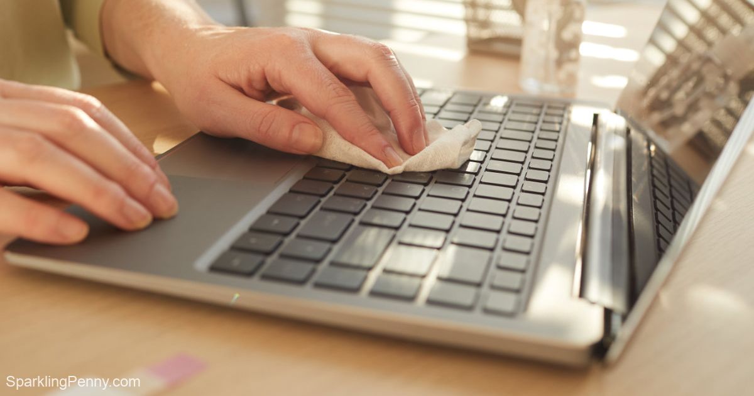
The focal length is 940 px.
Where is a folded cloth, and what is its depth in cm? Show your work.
Position in the image: (422, 161)
Endpoints: (286, 105), (472, 149)
Size in pixels = sqrt((472 - 286)^2 + (149 - 105)^2) = 191 px
True size ≈ 9.4 cm
Distance = focal length * true size / size in pixels = 940 * 9.4 / 191 = 46.3 cm
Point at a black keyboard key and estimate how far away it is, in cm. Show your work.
Position in the image: (363, 246)
Endpoints: (332, 263), (394, 231)
Size in pixels = sqrt((394 - 332)^2 + (263 - 231)^2) = 70 px
True size ≈ 2.7 cm
Distance = focal length * true size / size in pixels = 940 * 2.7 / 70 = 36.3 cm
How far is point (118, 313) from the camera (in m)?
0.360
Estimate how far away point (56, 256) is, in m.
0.372
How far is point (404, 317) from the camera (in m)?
0.333
